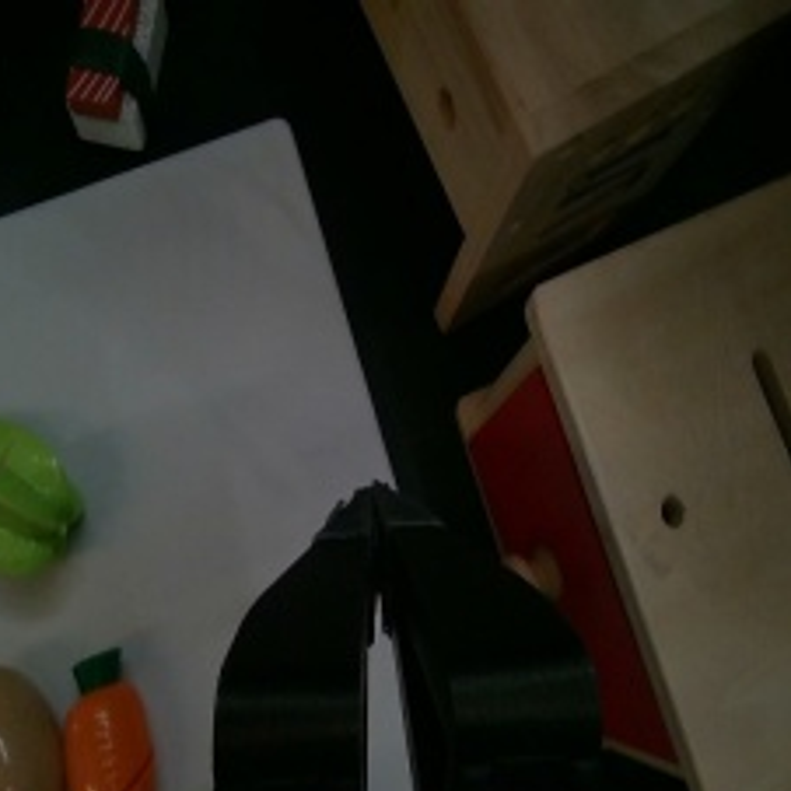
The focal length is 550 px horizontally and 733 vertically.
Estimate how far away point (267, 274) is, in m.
0.303
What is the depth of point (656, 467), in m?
0.205
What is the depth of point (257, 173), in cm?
31.5
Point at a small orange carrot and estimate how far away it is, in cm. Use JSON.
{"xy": [110, 775], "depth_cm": 22.3}
